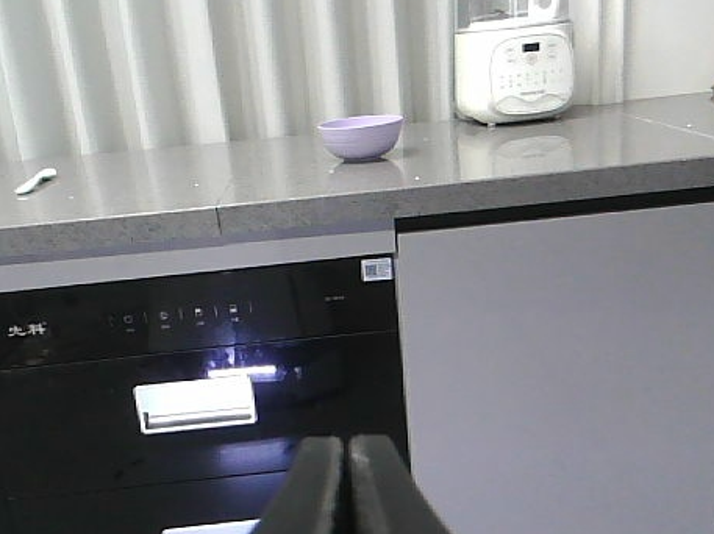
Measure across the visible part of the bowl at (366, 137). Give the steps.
Real size ≈ 11.5 cm
Edges: (323, 140), (398, 136)
Size in pixels = √((398 − 323)² + (140 − 136)²) = 75 px
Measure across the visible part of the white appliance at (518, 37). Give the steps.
Real size ≈ 20.4 cm
Edges: (455, 37), (571, 37)
Size in pixels = 571 − 455 = 116 px
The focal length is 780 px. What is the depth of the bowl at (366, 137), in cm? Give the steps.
Distance from the camera = focal length × real size ÷ size in pixels = 780 × 11.5 ÷ 75 = 119.6 cm
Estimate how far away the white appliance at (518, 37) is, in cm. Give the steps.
Distance from the camera = focal length × real size ÷ size in pixels = 780 × 20.4 ÷ 116 = 137.2 cm
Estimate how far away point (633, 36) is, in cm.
156.2
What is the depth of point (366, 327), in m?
1.079
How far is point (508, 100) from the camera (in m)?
1.388
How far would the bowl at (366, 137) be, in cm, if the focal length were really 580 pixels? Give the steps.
Distance from the camera = focal length × real size ÷ size in pixels = 580 × 11.5 ÷ 75 = 88.9 cm
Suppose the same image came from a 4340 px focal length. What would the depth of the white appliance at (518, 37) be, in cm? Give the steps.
Distance from the camera = focal length × real size ÷ size in pixels = 4340 × 20.4 ÷ 116 = 763.2 cm
